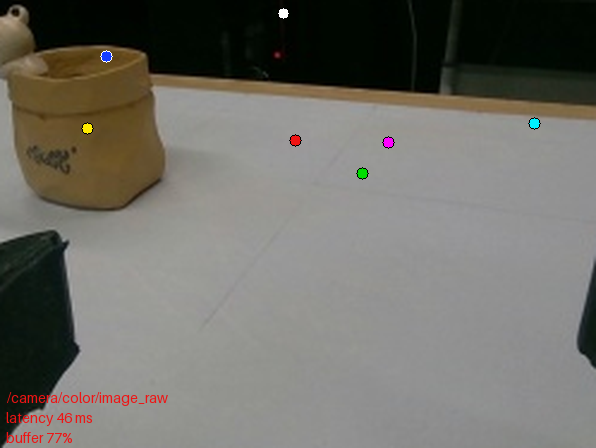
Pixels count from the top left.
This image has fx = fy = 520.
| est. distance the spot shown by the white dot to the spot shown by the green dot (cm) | 182.8 |
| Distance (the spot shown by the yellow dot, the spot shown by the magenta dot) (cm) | 19.9 |
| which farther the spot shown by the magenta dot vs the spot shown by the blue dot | spot shown by the magenta dot |
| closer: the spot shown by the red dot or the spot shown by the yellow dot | spot shown by the yellow dot |
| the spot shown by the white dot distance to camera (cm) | 198.3 |
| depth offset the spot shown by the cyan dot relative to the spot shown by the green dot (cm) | 6.4 |
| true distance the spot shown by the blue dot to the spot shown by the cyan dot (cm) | 30.2 |
